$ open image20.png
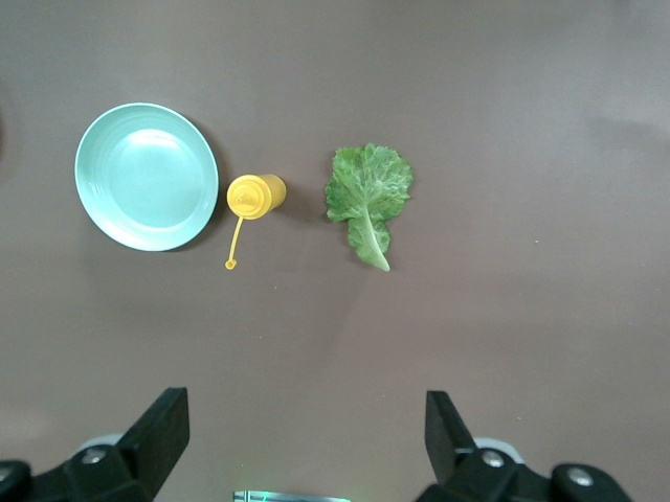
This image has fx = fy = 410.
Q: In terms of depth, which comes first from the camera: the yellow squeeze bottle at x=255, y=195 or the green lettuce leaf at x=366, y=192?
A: yellow squeeze bottle
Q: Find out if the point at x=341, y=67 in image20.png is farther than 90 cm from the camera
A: no
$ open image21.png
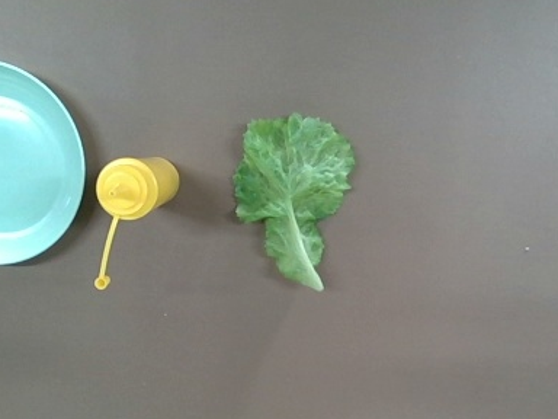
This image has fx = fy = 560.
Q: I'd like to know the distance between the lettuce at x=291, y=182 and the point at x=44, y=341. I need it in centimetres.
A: 31.8
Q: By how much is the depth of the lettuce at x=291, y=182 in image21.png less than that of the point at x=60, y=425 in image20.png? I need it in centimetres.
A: 10.8
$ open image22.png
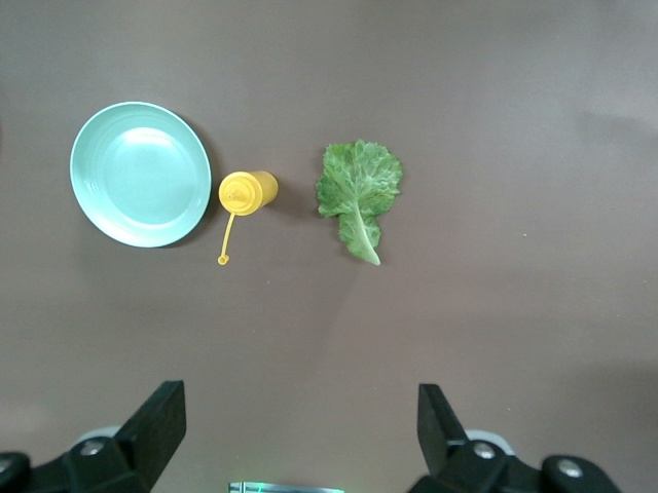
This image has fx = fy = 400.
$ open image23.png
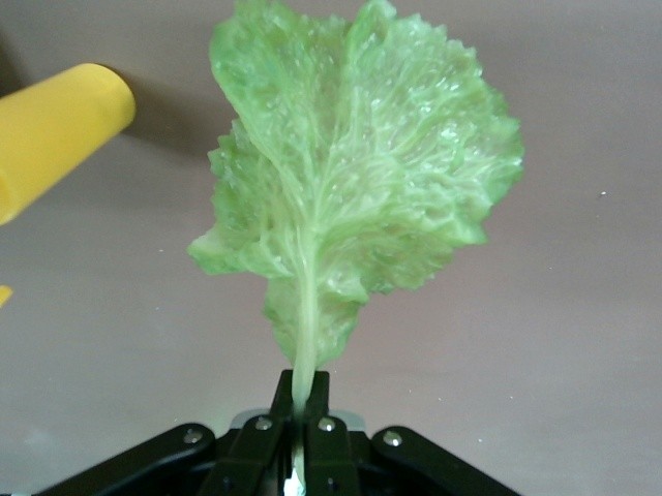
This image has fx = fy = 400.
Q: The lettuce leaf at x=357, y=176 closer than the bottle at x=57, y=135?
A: yes
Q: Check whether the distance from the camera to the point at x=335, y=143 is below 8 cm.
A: no
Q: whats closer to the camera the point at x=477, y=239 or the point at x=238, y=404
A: point at x=477, y=239
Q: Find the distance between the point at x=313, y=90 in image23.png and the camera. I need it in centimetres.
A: 12.3
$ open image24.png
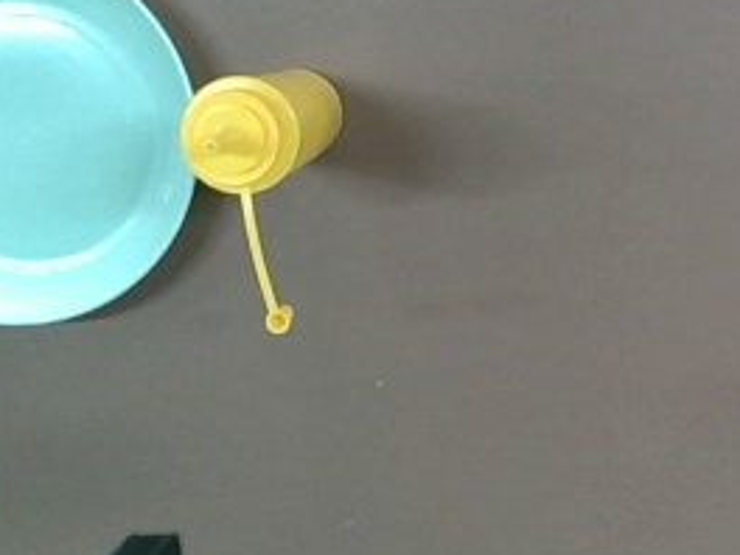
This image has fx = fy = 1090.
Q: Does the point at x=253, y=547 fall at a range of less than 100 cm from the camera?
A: yes
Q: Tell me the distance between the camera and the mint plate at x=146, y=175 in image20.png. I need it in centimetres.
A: 56.7
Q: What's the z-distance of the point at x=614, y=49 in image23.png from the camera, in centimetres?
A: 25.0
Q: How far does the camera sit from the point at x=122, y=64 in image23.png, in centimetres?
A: 27.5
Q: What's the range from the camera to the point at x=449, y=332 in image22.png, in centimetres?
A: 60.6
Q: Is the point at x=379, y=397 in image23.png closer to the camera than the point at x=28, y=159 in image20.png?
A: yes
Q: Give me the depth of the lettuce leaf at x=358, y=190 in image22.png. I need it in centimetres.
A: 54.7
